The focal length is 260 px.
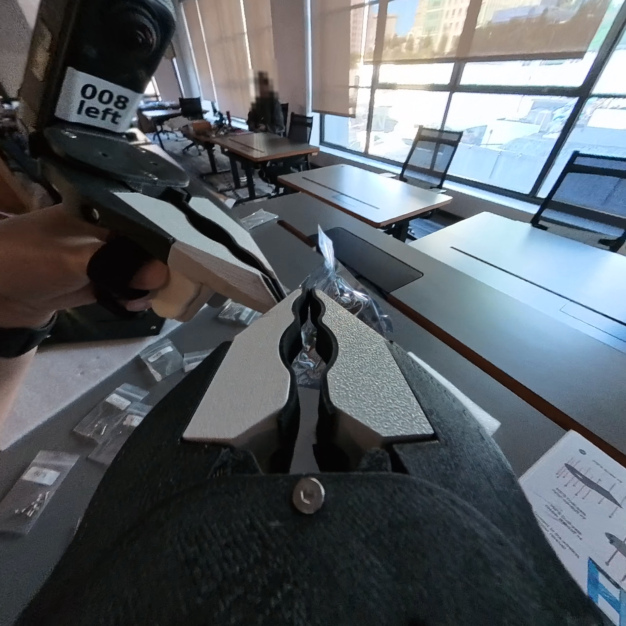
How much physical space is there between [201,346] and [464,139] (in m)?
3.863

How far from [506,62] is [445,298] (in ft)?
11.511

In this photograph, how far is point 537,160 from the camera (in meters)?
2.588

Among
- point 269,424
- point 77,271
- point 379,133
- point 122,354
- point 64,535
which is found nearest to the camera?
point 269,424

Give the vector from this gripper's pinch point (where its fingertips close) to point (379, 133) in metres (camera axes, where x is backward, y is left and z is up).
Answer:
(-3.734, -0.984, 2.639)

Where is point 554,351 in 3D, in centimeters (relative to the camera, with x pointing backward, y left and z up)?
(-34.9, -32.1, -5.2)

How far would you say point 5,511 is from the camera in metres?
0.225

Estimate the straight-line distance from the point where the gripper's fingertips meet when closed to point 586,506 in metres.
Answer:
0.301

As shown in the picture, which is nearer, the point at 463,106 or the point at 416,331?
the point at 416,331

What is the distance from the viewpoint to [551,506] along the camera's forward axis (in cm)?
22.5

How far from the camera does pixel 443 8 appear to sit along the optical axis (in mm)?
2697

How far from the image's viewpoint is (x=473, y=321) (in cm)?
39.3

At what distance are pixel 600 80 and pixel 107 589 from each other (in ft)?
11.857

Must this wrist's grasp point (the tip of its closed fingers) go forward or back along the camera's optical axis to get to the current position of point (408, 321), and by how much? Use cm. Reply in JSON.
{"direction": "forward", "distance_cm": 24.2}

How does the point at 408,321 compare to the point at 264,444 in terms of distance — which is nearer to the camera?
the point at 264,444

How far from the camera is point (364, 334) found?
0.322 ft

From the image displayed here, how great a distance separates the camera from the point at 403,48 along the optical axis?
314.6 cm

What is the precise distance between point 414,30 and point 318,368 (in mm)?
4446

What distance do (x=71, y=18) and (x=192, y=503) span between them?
19.3 centimetres

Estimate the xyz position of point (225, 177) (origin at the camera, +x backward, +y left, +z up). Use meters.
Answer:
(-4.534, 1.511, 2.344)

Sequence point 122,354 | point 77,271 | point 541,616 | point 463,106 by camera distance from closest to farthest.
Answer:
1. point 541,616
2. point 77,271
3. point 122,354
4. point 463,106

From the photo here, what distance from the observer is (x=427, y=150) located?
2.302m

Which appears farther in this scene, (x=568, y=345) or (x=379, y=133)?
(x=379, y=133)

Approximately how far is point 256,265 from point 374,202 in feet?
6.175

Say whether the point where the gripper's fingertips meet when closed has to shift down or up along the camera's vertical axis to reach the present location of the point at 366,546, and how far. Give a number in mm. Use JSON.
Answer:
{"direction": "down", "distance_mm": 52}

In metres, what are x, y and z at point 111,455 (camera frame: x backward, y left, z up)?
(-0.259, 0.198, -0.140)

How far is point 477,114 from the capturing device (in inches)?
111.38
